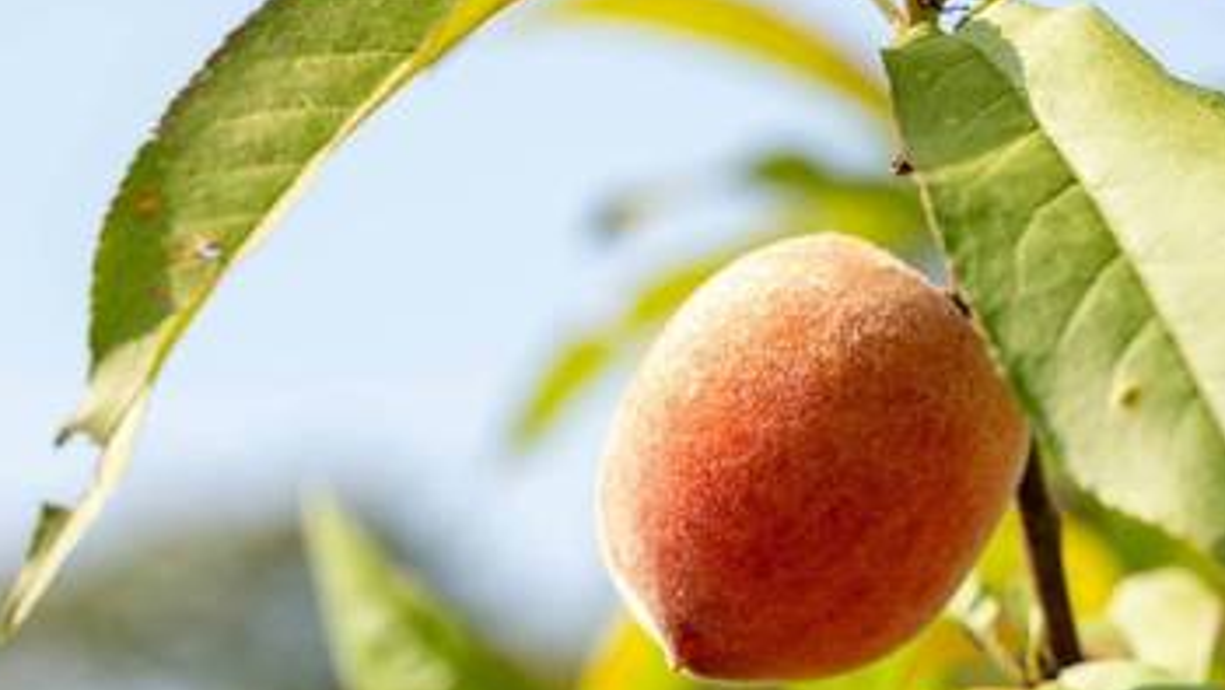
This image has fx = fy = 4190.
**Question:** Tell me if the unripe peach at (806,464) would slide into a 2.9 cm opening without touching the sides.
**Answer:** Nope.

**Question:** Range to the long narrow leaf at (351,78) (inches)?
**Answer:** That's 19.8 in.

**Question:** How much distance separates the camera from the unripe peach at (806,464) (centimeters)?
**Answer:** 53.3 cm from the camera.

